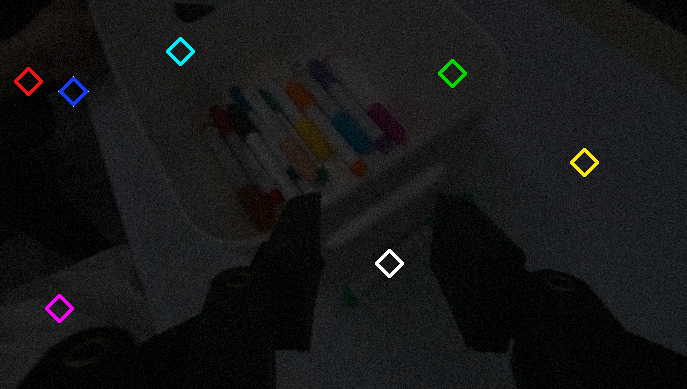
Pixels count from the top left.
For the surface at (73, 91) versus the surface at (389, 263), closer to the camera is the surface at (389, 263).
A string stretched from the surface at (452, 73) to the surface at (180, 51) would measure 24.9 cm.
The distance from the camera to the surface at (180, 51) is 32.5 cm.
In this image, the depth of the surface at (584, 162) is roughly 30.2 cm.
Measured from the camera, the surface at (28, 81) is 37.5 cm away.
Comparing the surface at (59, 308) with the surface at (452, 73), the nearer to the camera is the surface at (452, 73).
